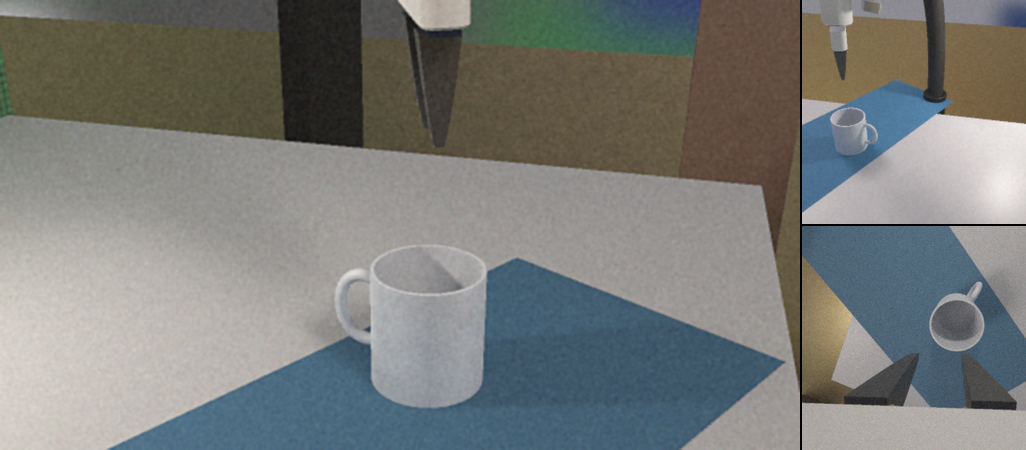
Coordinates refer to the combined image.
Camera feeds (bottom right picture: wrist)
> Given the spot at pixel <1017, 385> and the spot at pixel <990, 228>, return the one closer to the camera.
the spot at pixel <990, 228>
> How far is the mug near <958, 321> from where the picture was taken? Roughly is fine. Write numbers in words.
thirty-five centimetres
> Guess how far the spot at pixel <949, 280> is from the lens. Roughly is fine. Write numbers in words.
thirty-three centimetres
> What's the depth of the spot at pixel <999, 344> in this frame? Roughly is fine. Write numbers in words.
thirty-five centimetres
